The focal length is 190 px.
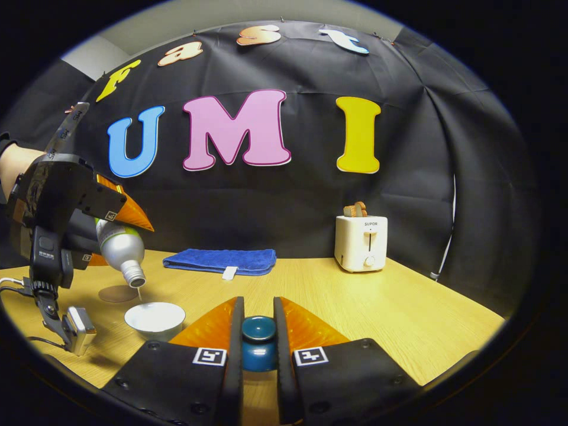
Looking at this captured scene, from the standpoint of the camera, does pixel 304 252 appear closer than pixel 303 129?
No

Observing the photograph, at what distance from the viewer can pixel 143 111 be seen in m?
0.513

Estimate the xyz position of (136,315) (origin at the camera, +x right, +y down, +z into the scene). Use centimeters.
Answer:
(-17.8, 14.7, 14.8)

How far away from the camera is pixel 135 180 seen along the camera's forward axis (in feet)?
1.921

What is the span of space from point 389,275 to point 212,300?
441 mm

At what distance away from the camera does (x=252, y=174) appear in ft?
1.981

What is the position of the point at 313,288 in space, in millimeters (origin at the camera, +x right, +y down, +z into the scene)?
(73, 193, 398)

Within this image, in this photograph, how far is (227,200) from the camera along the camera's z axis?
624 millimetres

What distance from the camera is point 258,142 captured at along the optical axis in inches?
22.55

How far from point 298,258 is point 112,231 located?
1.967 ft

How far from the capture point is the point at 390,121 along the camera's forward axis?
531mm

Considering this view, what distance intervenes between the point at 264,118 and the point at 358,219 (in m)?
0.452

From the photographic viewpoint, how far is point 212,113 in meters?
0.543

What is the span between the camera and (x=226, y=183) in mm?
610

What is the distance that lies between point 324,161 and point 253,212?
30.6 cm

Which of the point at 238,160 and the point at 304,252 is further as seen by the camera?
the point at 304,252

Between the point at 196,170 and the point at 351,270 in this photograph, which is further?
the point at 196,170

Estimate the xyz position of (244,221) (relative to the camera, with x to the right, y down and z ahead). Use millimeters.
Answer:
(-135, 34, 642)

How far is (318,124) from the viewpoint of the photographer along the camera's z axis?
0.556 metres

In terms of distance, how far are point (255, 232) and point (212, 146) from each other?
1.220 feet

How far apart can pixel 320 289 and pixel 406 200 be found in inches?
18.12
